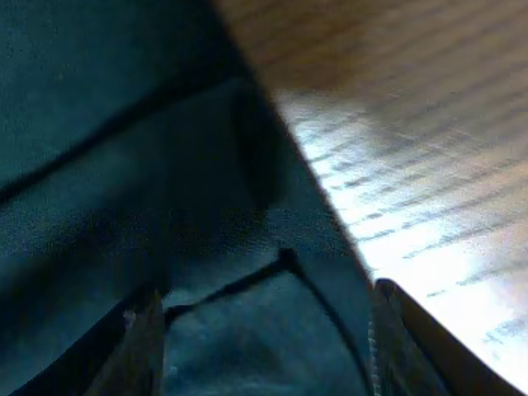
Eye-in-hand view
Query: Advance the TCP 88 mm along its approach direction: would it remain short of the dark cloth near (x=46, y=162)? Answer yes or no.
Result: No
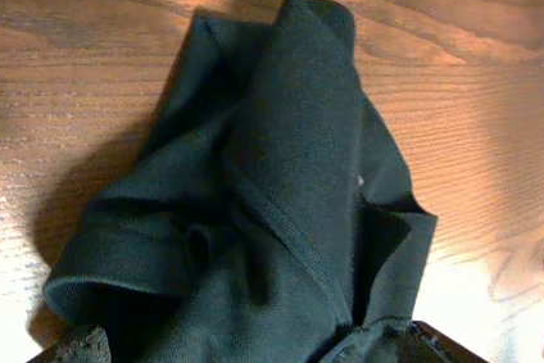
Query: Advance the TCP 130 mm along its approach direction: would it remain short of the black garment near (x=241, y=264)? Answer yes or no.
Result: No
